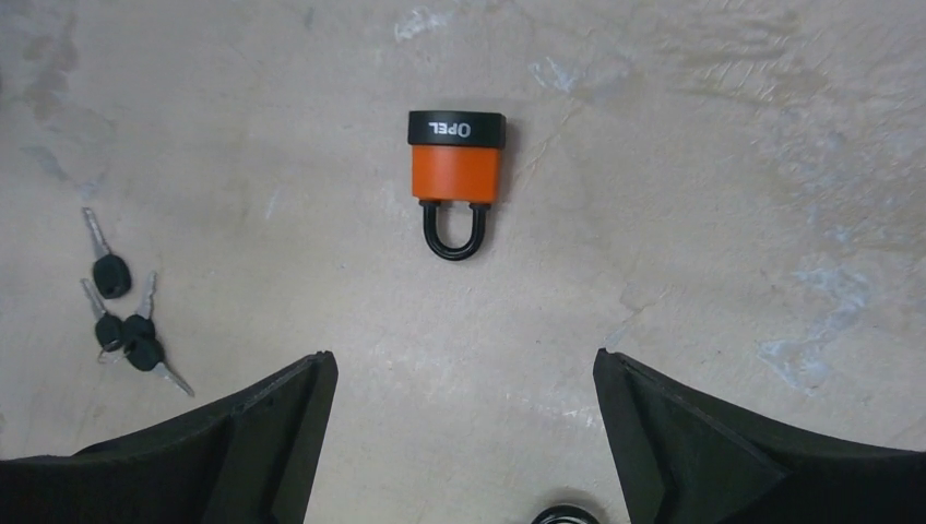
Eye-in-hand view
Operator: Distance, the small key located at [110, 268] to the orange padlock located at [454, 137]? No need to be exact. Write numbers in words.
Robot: two hundred fifty-two millimetres
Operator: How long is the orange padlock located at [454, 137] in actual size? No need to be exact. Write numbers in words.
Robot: seventy-two millimetres
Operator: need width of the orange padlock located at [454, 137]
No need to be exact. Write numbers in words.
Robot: forty-two millimetres
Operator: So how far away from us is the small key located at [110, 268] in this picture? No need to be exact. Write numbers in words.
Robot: three hundred seven millimetres
